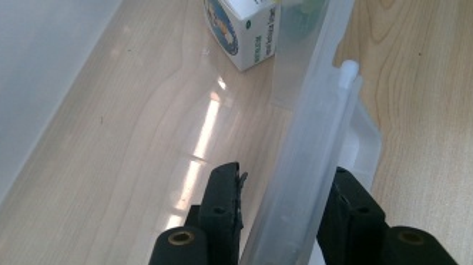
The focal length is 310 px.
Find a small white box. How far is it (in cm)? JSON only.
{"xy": [242, 20], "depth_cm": 14.9}
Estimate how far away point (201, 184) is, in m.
0.17
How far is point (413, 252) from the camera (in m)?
0.06
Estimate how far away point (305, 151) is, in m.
0.07
